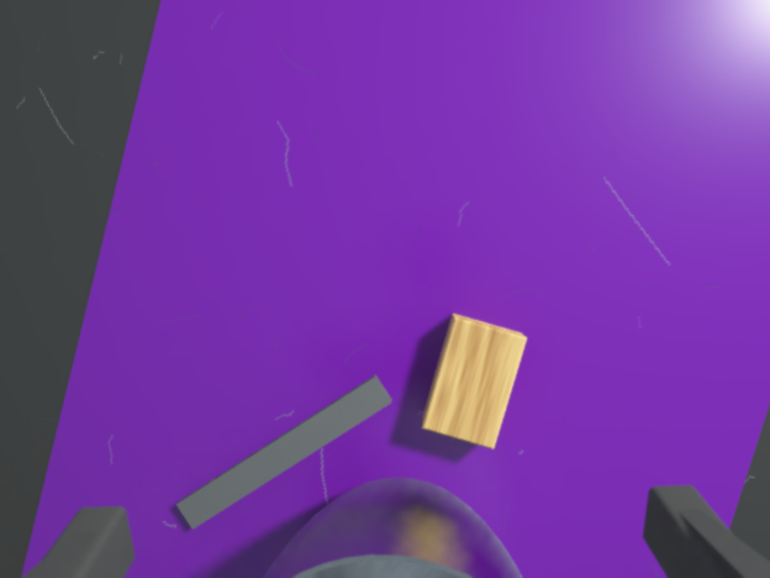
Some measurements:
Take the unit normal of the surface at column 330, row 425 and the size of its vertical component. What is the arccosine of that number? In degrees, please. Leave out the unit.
0
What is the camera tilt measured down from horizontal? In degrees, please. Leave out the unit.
85
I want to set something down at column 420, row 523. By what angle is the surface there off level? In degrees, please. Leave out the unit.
87
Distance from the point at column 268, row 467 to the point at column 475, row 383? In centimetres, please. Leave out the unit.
8.1
